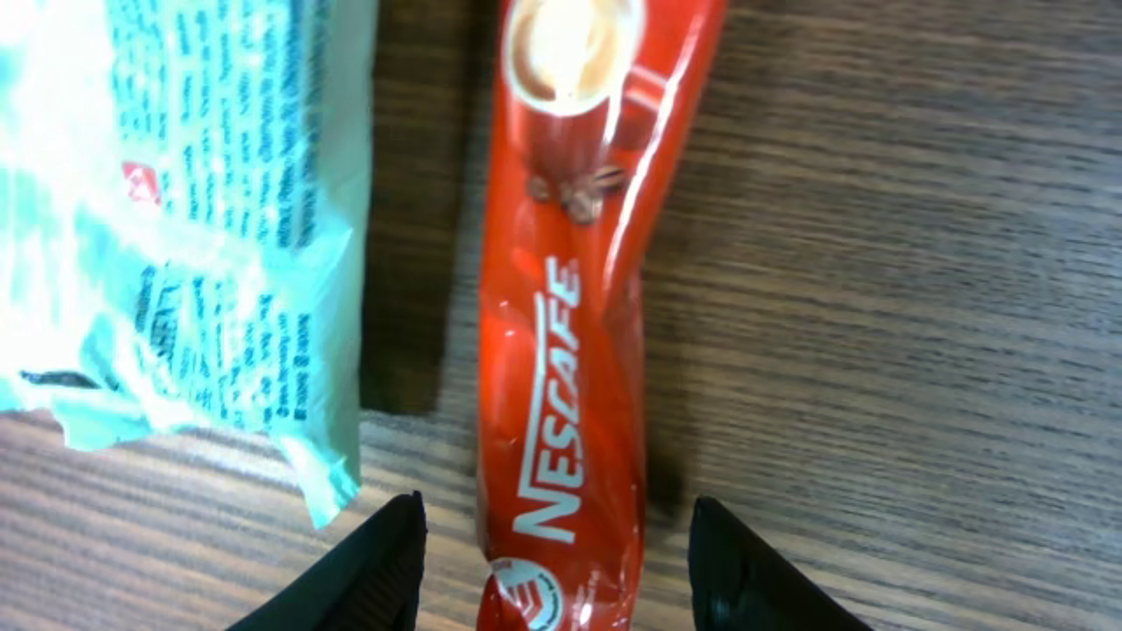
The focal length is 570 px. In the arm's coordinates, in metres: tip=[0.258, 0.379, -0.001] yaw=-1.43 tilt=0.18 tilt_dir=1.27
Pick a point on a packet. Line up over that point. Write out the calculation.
Packet: at (605, 60)
Going straight down, the gripper lands at: (554, 522)
Offset right in the image ≈ 0.007 m
Offset up in the image ≈ 0.070 m
Image right, in the arm's axes = (cos(yaw), sin(yaw)) = (cos(-1.43), sin(-1.43)) = (0.140, -0.990)
Image up, in the arm's axes = (-sin(yaw), cos(yaw)) = (0.990, 0.140)
Move = offset right * image right + offset up * image up = 0.007 * (0.140, -0.990) + 0.070 * (0.990, 0.140) = (0.070, 0.003) m
Target = tip + move = (0.258, 0.379) + (0.070, 0.003) = (0.328, 0.382) m
Distance to move = sqrt(0.070^2 + 0.003^2) = 0.070 m
Lined up before moving (within 0.02 m)? 0.070 >= 0.02, so no
